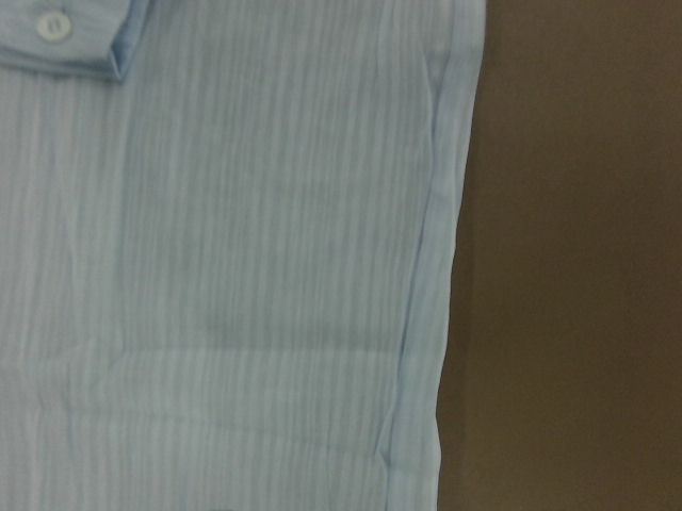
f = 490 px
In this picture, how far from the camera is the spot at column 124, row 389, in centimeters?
About 20 centimeters.

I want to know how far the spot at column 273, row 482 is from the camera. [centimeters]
The depth is 20 centimeters.

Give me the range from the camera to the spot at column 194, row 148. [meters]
That's 0.19 meters.

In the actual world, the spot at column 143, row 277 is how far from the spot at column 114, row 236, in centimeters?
2 centimeters

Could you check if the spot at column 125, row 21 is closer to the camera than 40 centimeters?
Yep

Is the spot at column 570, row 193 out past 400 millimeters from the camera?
Nope

